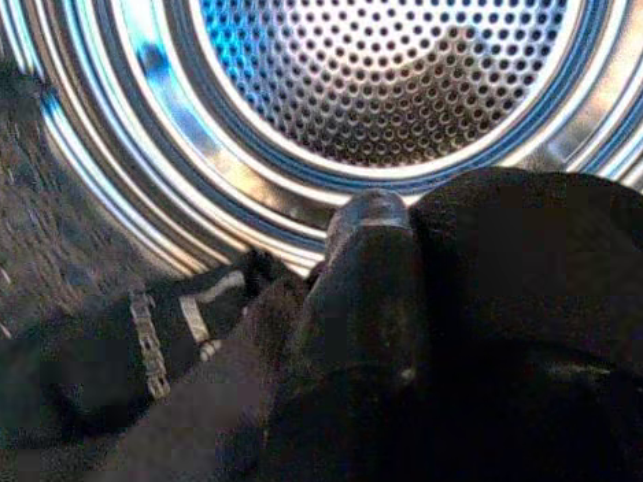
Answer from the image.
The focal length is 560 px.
is the spot at x=373, y=84 more distant from the lens than the spot at x=635, y=401
(Y/N)

Y

What depth does the camera see the black garment near x=553, y=286 at?

7 cm

Straight-line distance, the black garment near x=553, y=286 to the spot at x=294, y=143?

47 cm

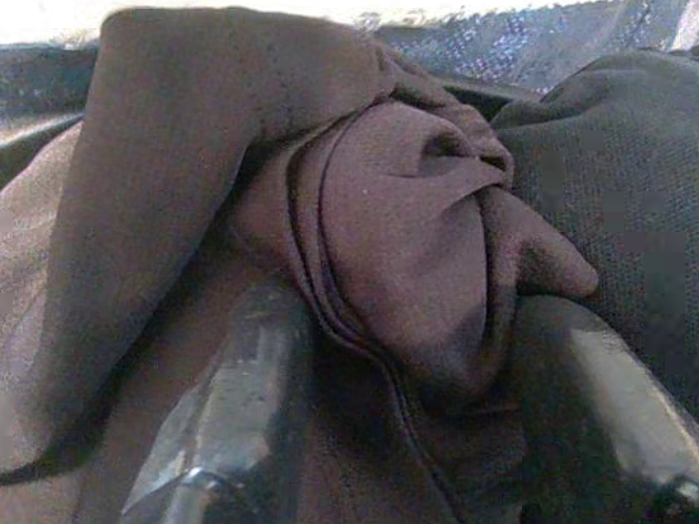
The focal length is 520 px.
is the spot at x=147, y=129 more distant from the lens than the spot at x=36, y=38
(Y/N)

N

What depth does the camera see the bunched brown cloth near x=385, y=203 at?

9 cm

Straight-line distance, the spot at x=292, y=371 to the bunched brown cloth near x=385, y=203?

3 cm

